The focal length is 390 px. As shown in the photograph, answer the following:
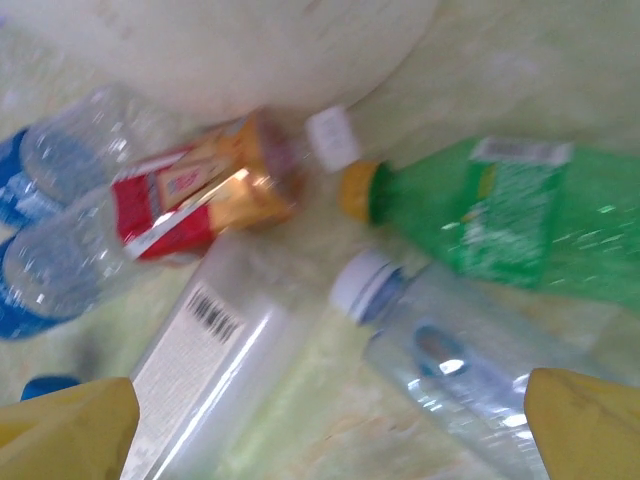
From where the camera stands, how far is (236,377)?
0.17 meters

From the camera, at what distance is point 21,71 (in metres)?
0.35

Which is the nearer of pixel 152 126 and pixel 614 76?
pixel 614 76

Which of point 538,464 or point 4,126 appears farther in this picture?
point 4,126

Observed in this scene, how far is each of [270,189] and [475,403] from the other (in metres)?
0.12

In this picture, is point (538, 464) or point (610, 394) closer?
point (610, 394)

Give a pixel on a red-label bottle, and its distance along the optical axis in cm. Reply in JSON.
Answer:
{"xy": [199, 196], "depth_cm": 18.8}

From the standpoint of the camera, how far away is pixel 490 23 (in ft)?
0.69

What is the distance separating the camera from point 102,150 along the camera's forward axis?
0.730 feet

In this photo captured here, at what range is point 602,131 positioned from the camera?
7.18 inches

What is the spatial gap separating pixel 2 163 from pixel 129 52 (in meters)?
0.16

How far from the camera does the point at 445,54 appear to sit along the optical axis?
0.21 metres

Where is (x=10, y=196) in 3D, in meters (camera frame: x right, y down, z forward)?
(-0.194, -0.027, 0.239)

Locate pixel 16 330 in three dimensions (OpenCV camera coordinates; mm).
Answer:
(-190, 56, 238)

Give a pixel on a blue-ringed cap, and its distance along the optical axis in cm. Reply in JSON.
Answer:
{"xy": [450, 370], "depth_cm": 14.3}

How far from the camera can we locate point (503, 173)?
0.462ft

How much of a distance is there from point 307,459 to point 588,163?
0.19m

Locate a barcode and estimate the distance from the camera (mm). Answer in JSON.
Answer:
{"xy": [214, 314], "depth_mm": 172}

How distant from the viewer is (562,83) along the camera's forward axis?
192mm

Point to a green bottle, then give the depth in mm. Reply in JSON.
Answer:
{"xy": [510, 216], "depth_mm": 137}

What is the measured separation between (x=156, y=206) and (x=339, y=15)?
123 mm
